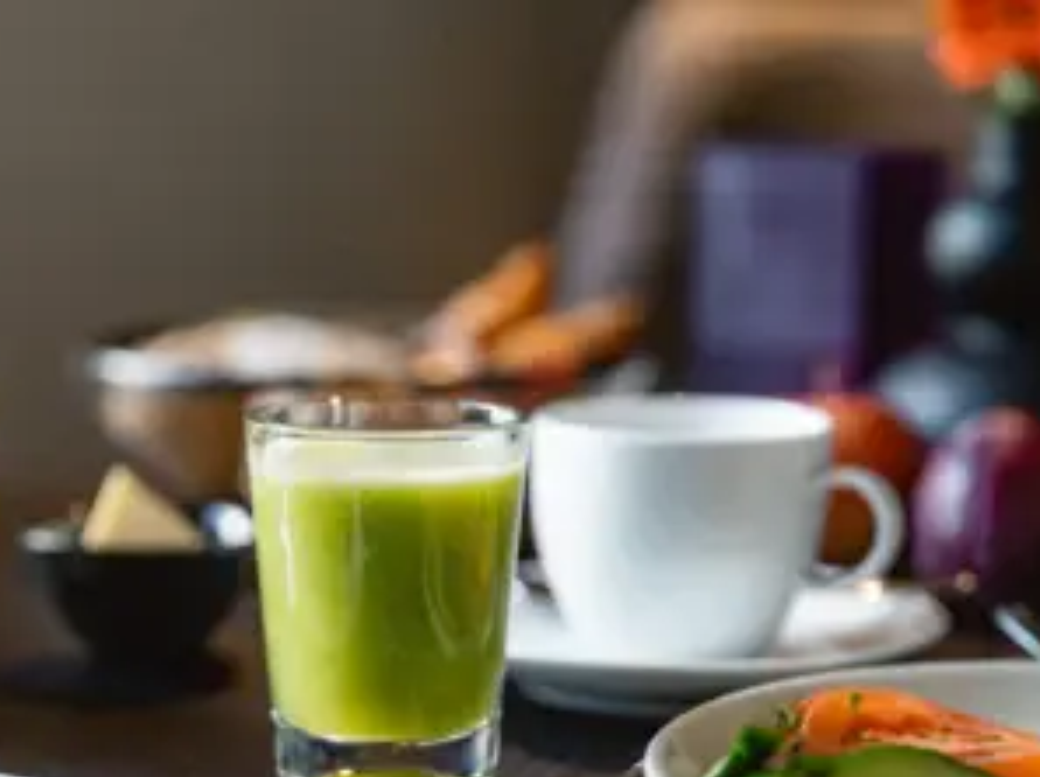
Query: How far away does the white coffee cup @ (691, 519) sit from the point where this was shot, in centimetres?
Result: 92.5 cm
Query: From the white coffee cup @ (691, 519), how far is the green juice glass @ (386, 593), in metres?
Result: 0.125 m
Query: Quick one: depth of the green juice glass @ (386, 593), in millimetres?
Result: 830 mm
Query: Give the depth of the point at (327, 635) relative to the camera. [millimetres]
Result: 831 mm
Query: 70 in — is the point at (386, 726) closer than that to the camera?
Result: Yep
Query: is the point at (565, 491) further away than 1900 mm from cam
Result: Nope
